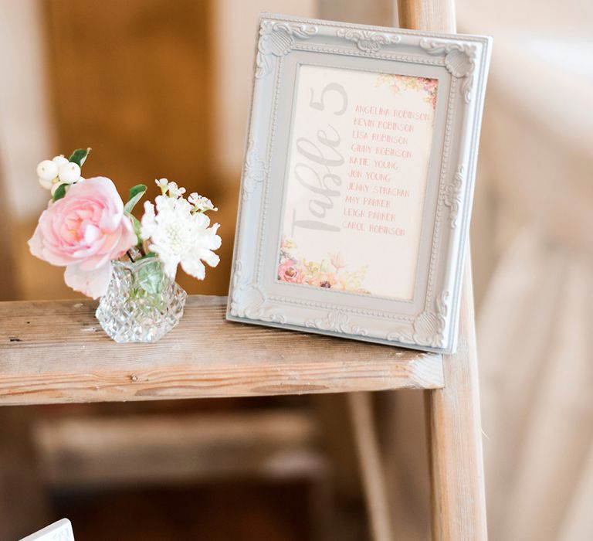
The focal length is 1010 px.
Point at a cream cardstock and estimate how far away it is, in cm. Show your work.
Pixel: (357, 181)
Endpoints: (345, 290), (366, 72)
Span in the image = sqrt((366 - 345)^2 + (290 - 72)^2) = 219 px
True span ≈ 15.3 cm
Distance from the camera = focal length * true span / span in the image = 1010 * 15.3 / 219 = 70.6 cm
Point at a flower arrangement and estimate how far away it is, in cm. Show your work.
Pixel: (120, 233)
Endpoints: (44, 210), (217, 261)
Span in the image = sqrt((217 - 44)^2 + (261 - 210)^2) = 180 px
True span ≈ 11.9 cm
Distance from the camera = focal length * true span / span in the image = 1010 * 11.9 / 180 = 66.8 cm
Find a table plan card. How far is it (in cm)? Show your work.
Pixel: (359, 181)
Endpoints: (343, 336), (373, 28)
Span in the image = sqrt((373 - 343)^2 + (336 - 28)^2) = 309 px
True span ≈ 21.6 cm
Distance from the camera = focal length * true span / span in the image = 1010 * 21.6 / 309 = 70.6 cm
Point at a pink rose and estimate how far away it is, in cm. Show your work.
Pixel: (84, 234)
Endpoints: (73, 288), (96, 177)
Span in the image = sqrt((96 - 73)^2 + (288 - 177)^2) = 113 px
True span ≈ 7.4 cm
Distance from the camera = focal length * true span / span in the image = 1010 * 7.4 / 113 = 66.1 cm
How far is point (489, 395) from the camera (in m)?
0.904
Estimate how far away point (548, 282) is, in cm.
84.0
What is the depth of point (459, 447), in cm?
72.0
